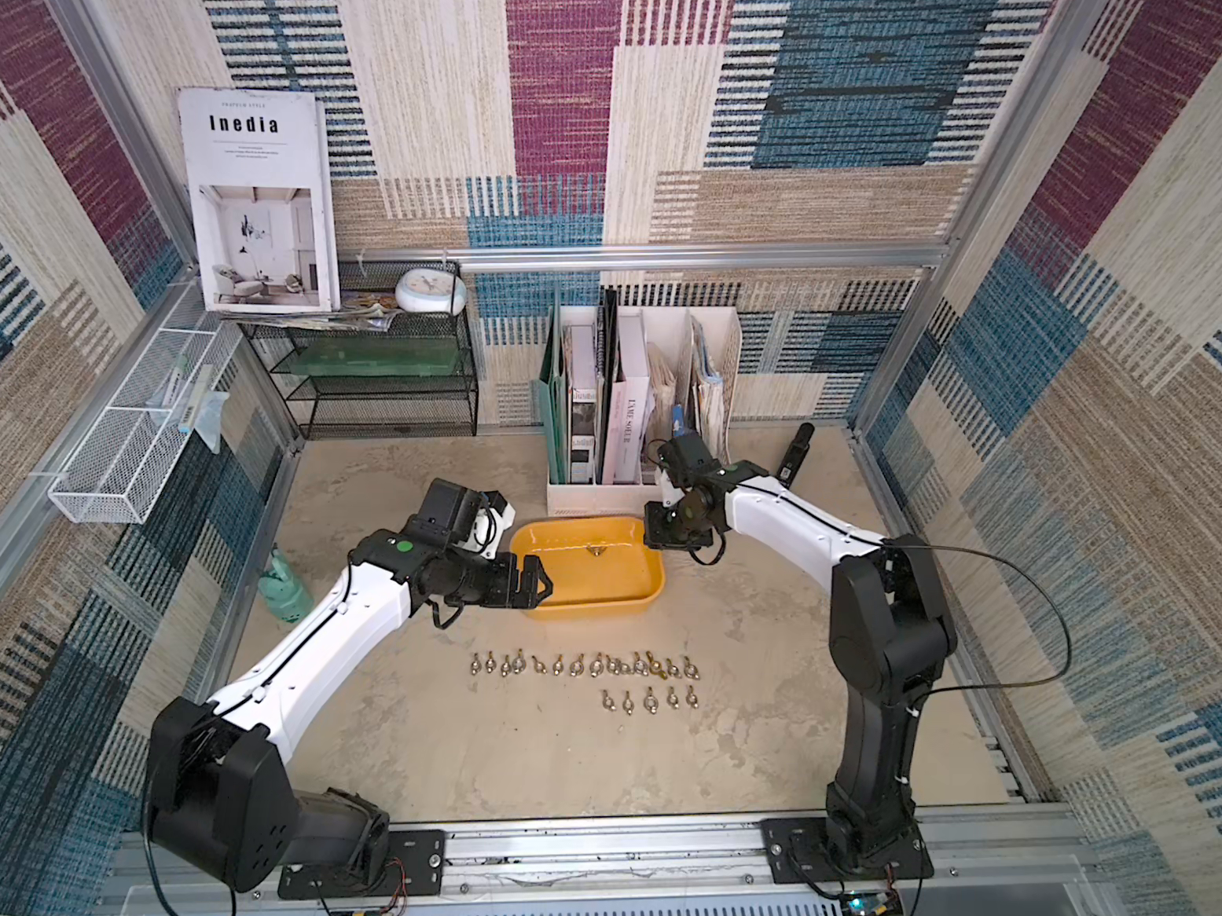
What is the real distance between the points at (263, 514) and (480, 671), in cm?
56.9
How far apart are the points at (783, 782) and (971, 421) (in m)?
0.632
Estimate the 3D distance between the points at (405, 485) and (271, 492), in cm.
28.5
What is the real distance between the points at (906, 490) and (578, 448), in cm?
63.8
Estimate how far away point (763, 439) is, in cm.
120.9
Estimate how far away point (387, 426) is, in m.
1.254
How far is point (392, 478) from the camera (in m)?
1.164
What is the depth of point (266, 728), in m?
0.426
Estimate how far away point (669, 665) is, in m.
0.909
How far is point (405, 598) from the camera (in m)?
0.558
